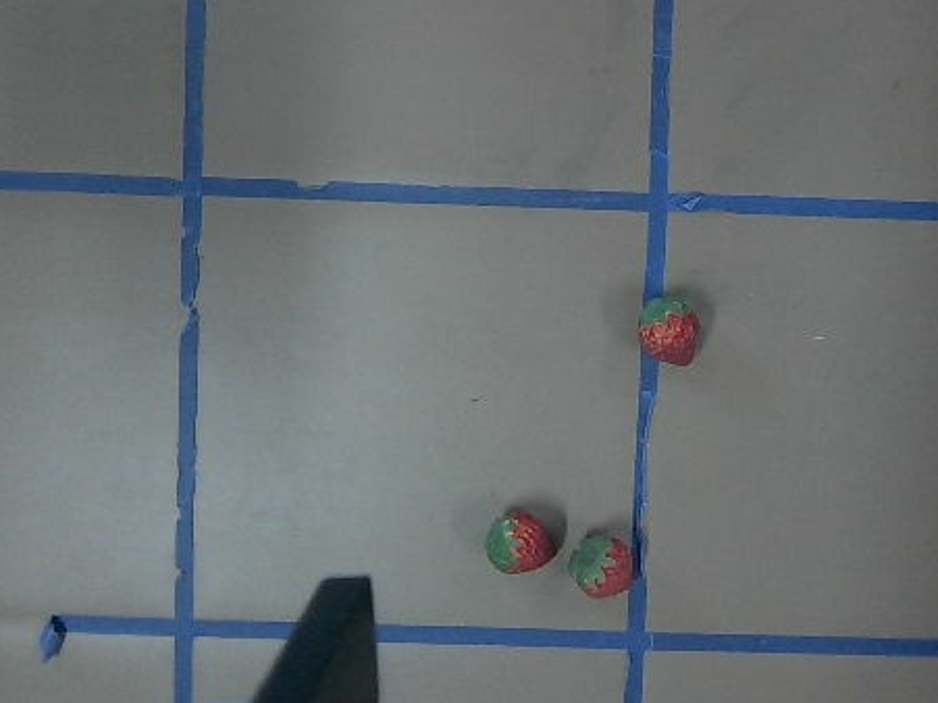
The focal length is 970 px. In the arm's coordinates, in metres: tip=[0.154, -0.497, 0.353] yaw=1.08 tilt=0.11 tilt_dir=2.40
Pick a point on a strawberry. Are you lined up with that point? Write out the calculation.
Strawberry: pixel (602, 560)
Where the gripper would land: (602, 359)
Gap right in the picture ≈ -0.004 m
Gap up in the picture ≈ -0.099 m
Picture right, in the arm's axes = (cos(yaw), sin(yaw)) = (cos(1.08), sin(1.08)) = (0.471, 0.882)
Picture up, in the arm's axes = (-sin(yaw), cos(yaw)) = (-0.882, 0.471)
Move = gap right × picture right + gap up × picture up = -0.004 × (0.471, 0.882) + (-0.099) × (-0.882, 0.471) = (0.085, -0.050) m
Target = tip + move = (0.154, -0.497) + (0.085, -0.050) = (0.239, -0.547) m
Length of the move = √(0.085² + (-0.050)²) = 0.099 m
Lined up (within 0.02 m)? 0.099 ≥ 0.02, so no
